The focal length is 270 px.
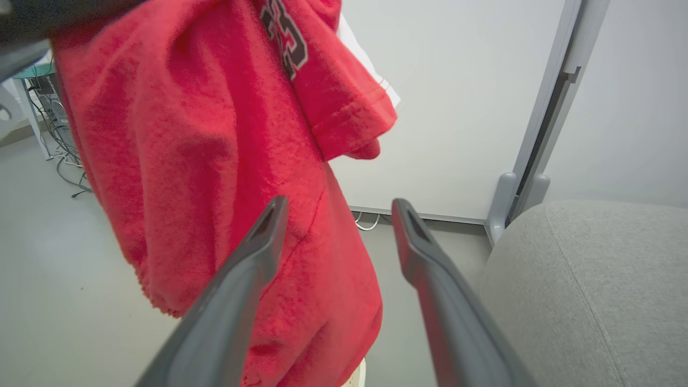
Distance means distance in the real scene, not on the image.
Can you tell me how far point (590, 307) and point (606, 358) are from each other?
2.12 inches

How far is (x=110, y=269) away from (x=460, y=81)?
110.8cm

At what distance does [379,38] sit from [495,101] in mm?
302

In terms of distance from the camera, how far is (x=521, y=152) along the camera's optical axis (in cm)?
64.8

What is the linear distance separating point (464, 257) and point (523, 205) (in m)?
0.217

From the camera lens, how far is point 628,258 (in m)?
0.284

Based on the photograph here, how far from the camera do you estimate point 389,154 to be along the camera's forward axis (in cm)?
73.1

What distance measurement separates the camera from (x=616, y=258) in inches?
11.38

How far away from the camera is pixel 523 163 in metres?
0.661

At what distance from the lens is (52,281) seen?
0.745 meters

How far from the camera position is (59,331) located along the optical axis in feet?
2.005

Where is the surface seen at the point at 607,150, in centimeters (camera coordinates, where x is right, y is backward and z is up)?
(62.9, -59.1, 9.6)

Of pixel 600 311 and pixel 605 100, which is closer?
pixel 600 311

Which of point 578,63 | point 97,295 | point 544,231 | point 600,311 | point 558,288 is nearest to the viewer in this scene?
point 600,311

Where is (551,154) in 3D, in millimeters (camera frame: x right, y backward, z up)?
(519, -632, 91)

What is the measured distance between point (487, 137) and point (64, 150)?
2.176 metres

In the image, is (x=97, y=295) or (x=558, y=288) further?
(x=97, y=295)

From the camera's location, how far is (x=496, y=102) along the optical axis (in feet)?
1.967

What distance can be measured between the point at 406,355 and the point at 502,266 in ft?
0.927

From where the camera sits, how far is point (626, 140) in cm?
56.8

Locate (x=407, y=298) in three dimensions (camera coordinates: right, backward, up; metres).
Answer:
(0.167, -0.658, -0.270)

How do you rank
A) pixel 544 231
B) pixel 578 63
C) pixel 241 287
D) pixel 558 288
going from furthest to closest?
pixel 578 63 → pixel 544 231 → pixel 558 288 → pixel 241 287

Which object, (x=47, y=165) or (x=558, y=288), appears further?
(x=47, y=165)
